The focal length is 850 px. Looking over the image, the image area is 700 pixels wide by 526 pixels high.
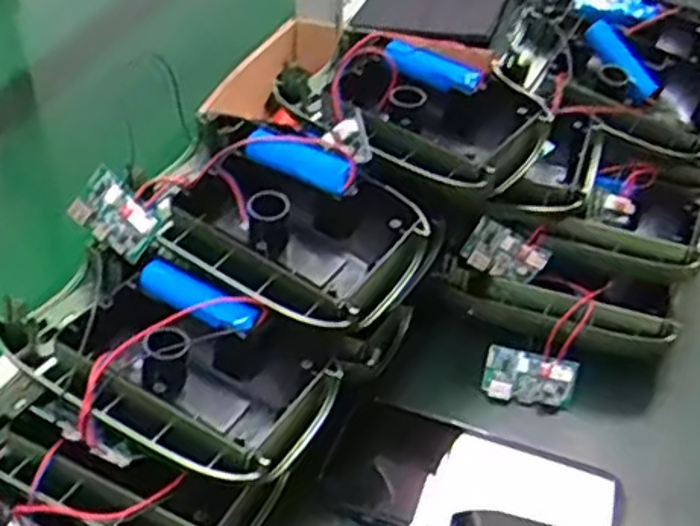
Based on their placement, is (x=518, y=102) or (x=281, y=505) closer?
(x=281, y=505)

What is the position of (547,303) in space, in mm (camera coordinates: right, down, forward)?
(125, 25, 537)

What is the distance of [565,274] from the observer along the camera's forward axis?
1.833ft

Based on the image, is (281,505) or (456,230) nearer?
(281,505)

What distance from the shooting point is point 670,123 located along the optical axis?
58.9cm

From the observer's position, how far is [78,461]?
0.384 meters

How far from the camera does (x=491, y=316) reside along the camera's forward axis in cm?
54.7

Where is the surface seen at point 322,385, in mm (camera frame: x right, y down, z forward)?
(-13, 59, 409)

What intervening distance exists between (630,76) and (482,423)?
271 millimetres

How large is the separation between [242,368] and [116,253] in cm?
9.0

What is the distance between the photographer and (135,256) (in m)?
0.446

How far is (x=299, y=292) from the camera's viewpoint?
16.54 inches

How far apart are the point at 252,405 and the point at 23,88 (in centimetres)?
84.5

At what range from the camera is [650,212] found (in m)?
0.580

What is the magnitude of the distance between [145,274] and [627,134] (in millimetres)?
329

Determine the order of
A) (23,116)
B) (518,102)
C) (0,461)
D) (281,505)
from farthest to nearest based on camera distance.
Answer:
(23,116), (518,102), (281,505), (0,461)

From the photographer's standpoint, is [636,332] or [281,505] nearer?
[281,505]

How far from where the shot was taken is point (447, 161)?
476 mm

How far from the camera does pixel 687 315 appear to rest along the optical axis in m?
0.587

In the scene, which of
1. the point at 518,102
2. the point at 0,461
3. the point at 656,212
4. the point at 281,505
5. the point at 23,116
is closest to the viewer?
the point at 0,461

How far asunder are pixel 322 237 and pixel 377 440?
19.3 cm

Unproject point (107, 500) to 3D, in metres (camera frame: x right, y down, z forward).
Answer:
(-0.111, 0.109, 0.386)

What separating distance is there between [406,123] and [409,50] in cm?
6.2
